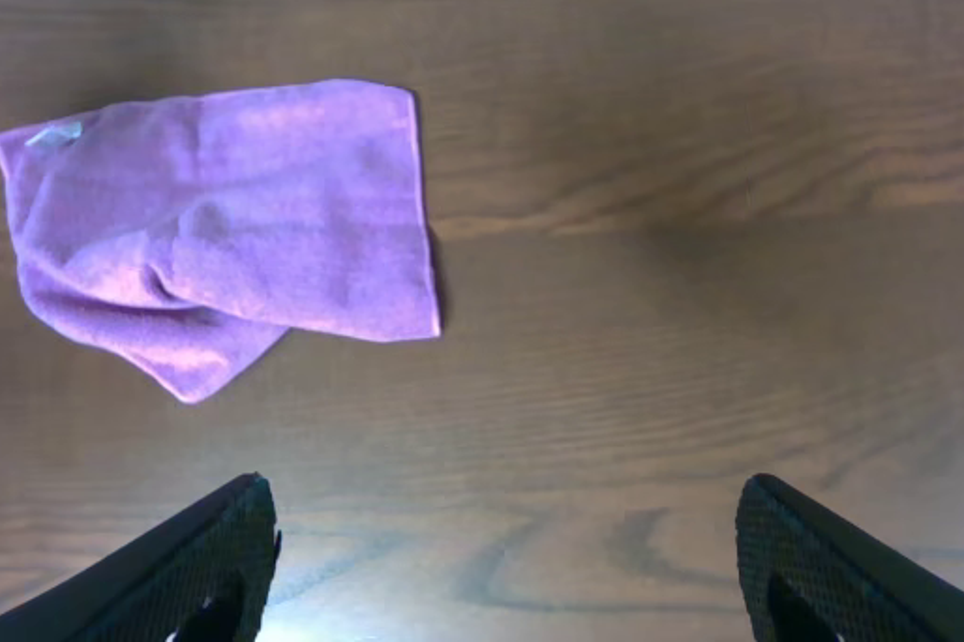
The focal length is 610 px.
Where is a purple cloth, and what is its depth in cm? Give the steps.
Pixel: (218, 218)
Edges: (18, 268), (423, 222)
Apparent size = √((423 − 18)² + (268 − 222)²) = 408 px
Physical size ≈ 24.4 cm
Distance from the camera = focal length × physical size ÷ apparent size = 610 × 24.4 ÷ 408 = 36.5 cm
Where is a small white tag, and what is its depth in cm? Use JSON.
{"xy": [60, 134], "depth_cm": 40.2}
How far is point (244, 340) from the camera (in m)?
0.371
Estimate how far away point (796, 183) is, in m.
0.418
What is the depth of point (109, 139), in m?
0.401
